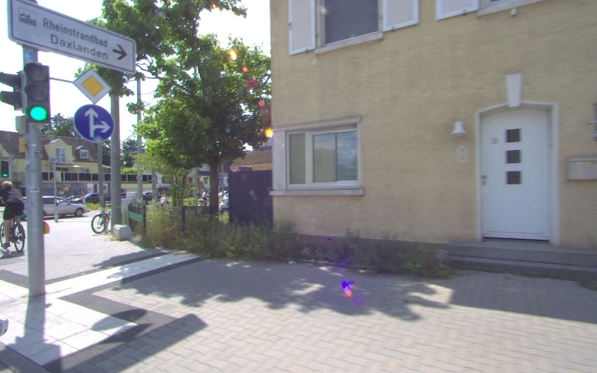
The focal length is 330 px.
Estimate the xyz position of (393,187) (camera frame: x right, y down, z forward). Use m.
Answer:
(1.85, 0.01, 6.42)

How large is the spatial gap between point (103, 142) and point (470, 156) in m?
6.25

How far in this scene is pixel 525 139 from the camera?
561cm

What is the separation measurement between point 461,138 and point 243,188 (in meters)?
5.19

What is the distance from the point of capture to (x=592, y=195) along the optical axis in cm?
492

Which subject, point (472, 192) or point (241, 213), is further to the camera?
point (241, 213)

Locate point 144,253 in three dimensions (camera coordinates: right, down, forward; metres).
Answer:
(-3.45, 1.45, 7.49)

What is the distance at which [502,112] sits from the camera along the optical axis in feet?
18.7

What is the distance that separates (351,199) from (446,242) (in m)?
1.95

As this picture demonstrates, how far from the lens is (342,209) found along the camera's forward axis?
6934mm

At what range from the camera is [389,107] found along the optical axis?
642 centimetres

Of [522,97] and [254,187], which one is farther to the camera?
[254,187]

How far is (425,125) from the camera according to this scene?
6.09 metres

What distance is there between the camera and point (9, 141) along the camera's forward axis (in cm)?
4734

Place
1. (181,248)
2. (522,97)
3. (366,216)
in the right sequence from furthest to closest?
(181,248) > (366,216) > (522,97)

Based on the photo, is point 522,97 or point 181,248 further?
point 181,248

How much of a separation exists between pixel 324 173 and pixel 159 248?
170 inches

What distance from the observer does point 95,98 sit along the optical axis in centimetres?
545

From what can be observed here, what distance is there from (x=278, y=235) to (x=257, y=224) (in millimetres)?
1348

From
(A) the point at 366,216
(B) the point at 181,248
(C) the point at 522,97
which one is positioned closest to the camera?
(C) the point at 522,97

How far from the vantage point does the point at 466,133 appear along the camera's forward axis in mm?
5599

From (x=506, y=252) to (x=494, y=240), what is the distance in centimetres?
72

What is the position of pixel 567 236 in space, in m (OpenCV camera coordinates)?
(4.14, 0.74, 5.07)
